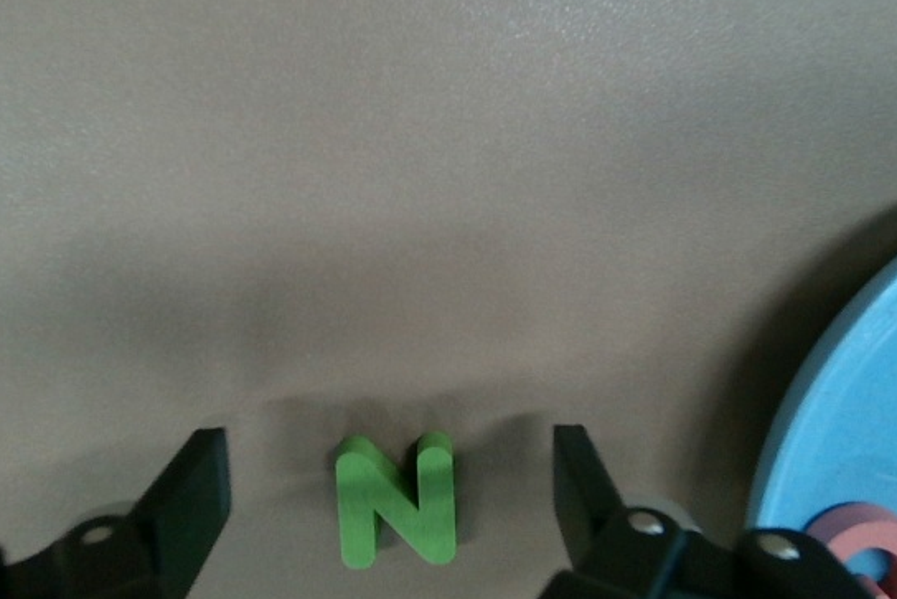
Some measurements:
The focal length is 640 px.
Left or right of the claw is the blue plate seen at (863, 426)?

right

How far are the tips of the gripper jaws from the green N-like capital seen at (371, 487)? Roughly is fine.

1 cm

